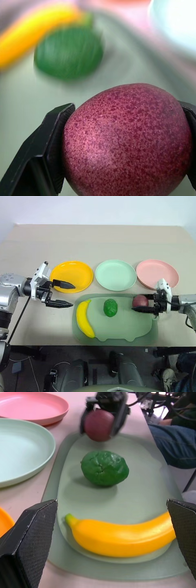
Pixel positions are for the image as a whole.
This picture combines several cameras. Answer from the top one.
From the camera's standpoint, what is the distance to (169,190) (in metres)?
0.063

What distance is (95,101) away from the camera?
73 mm

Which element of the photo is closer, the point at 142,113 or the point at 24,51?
the point at 142,113

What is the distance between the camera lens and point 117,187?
0.058 m

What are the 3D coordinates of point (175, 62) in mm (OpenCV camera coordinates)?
(74, -34, 149)

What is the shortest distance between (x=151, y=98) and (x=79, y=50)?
0.095m

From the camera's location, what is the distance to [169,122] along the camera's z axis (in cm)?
6.3

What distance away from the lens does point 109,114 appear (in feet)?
0.214

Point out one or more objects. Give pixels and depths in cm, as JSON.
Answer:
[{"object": "dark-red round fruit", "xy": [127, 139], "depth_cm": 5.9}]

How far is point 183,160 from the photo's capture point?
0.201ft

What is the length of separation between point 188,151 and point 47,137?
0.057m

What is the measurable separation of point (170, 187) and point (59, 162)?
46 millimetres

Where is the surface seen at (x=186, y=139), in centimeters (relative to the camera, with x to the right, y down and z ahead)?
(3.6, 1.7, 6.4)

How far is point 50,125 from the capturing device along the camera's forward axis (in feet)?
0.231

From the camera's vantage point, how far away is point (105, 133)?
0.062 metres

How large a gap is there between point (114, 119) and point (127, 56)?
12.4 centimetres

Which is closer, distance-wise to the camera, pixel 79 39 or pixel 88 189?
pixel 88 189

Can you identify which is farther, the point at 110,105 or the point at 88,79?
the point at 88,79
